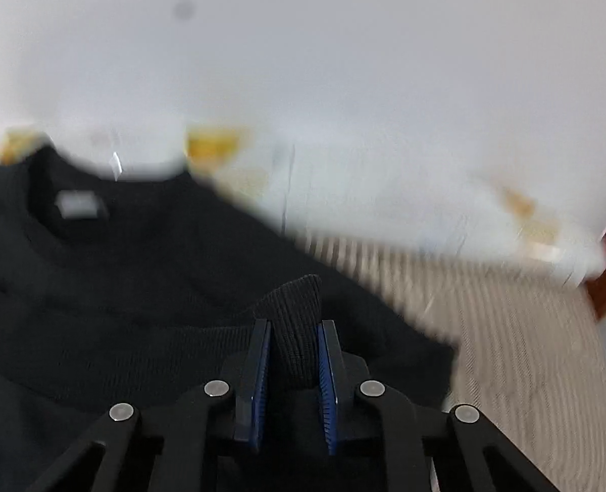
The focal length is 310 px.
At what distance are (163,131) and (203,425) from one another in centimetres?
24.4

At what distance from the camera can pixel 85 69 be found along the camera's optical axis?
0.757ft

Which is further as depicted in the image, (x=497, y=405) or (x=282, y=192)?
(x=282, y=192)

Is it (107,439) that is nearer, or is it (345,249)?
(107,439)

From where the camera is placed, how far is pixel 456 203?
20.7 cm

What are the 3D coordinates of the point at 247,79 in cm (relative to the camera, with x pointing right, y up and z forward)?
(-4.4, 13.5, 22.6)

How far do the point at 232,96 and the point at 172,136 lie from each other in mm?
59

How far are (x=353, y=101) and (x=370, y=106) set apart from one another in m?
0.01

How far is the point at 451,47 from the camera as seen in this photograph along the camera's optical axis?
7.44 inches

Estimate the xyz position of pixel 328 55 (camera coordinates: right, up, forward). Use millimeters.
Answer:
(20, 146, 209)

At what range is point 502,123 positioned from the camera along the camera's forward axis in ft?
0.71

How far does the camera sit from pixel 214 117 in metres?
0.24

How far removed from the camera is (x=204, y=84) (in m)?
0.23

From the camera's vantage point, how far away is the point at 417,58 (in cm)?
20.0

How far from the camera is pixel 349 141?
22.6 cm

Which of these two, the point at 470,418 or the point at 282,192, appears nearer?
the point at 470,418

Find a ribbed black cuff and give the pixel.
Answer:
(296,310)

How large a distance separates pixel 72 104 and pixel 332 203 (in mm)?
300
